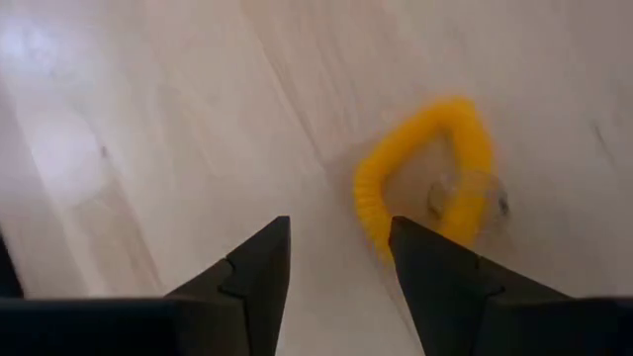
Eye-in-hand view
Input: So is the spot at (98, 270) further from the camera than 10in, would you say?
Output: Nope
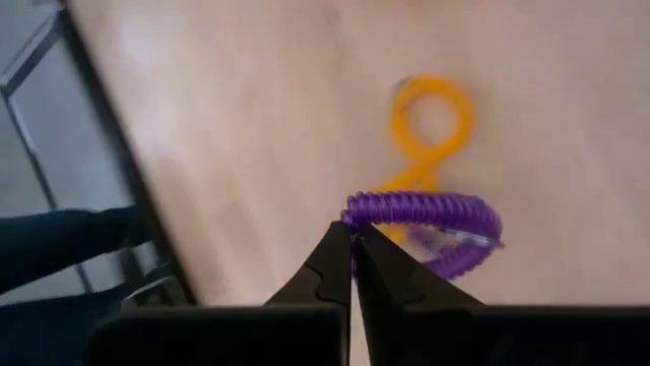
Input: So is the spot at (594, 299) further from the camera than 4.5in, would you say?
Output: Yep
